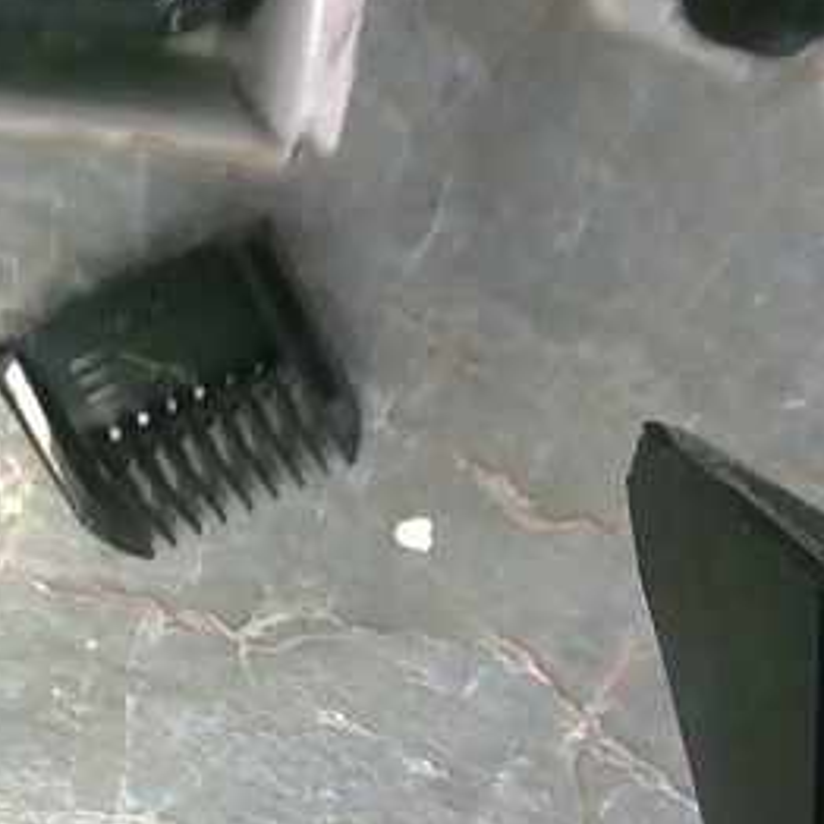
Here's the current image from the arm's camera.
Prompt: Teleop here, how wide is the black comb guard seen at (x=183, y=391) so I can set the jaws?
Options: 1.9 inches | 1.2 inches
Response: 1.9 inches

